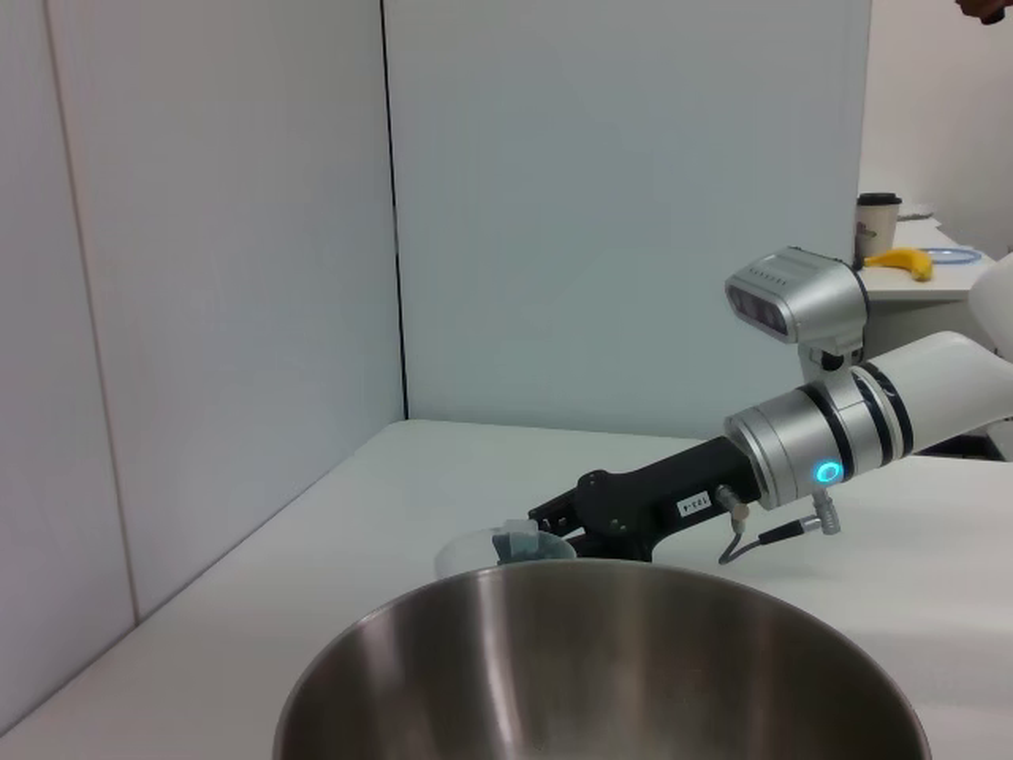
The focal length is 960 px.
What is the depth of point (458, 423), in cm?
91.5
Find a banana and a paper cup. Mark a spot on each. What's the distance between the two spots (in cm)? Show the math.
Banana: at (904, 265), depth ≈ 186.7 cm
Paper cup: at (877, 219), depth ≈ 185.3 cm
Gap in the image plane ≈ 10.3 cm
Depth gap = 186.7 − 185.3 = 1.4 cm
Straight-line distance = √(gap in the image plane² + depth gap²) = √(10.3² + 1.4²) = 10.4 cm
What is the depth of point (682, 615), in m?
0.405
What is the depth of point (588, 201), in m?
0.822
